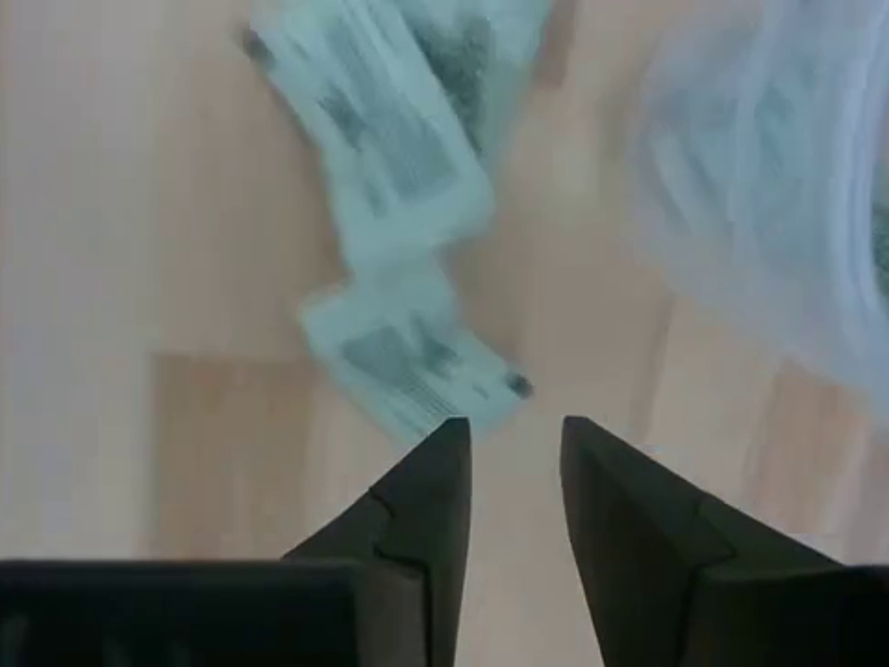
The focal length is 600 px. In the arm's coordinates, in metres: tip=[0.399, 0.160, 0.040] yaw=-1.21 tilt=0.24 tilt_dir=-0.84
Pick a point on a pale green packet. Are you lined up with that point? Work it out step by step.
Pale green packet: pixel (410, 362)
Going straight down, the gripper lands at: (459, 356)
Offset right in the picture ≈ -0.014 m
Offset up in the picture ≈ 0.001 m
Picture right, in the arm's axes = (cos(yaw), sin(yaw)) = (cos(-1.21), sin(-1.21)) = (0.353, -0.936)
Picture up, in the arm's axes = (-sin(yaw), cos(yaw)) = (0.936, 0.353)
Move = offset right · picture right + offset up · picture up = -0.014 · (0.353, -0.936) + 0.001 · (0.936, 0.353) = (-0.004, 0.013) m
Target = tip + move = (0.399, 0.160) + (-0.004, 0.013) = (0.395, 0.173) m
Length of the move = √((-0.004)² + 0.013²) = 0.014 m
Lined up (within 0.02 m)? 0.014 < 0.02, so yes
